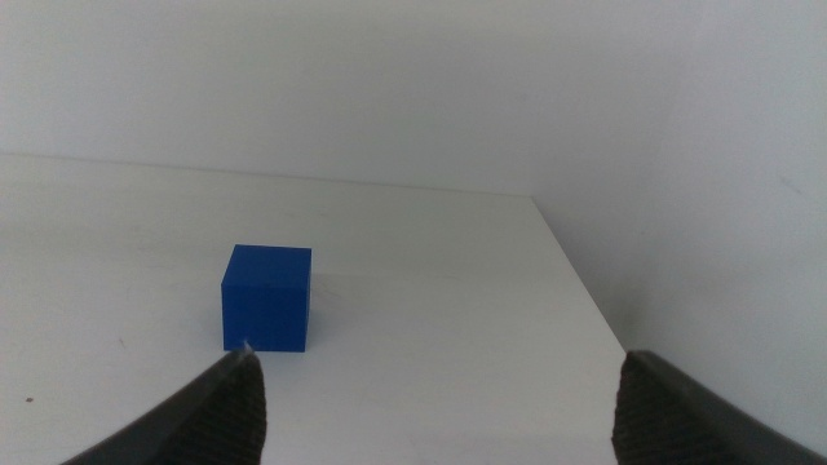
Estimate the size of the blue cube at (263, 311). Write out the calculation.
True size ≈ 7.0 cm
Endpoints: (262, 351), (267, 247)
Size in pixels = sqrt((267 - 262)^2 + (351 - 247)^2) = 104 px
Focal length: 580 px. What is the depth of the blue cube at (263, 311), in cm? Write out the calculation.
Depth = focal length * true size / size in pixels = 580 * 7.0 / 104 = 39.0 cm
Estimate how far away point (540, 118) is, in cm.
62.9
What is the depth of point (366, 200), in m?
0.626
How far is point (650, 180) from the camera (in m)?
0.663
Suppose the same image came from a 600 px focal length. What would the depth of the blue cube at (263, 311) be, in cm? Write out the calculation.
Depth = focal length * true size / size in pixels = 600 * 7.0 / 104 = 40.4 cm
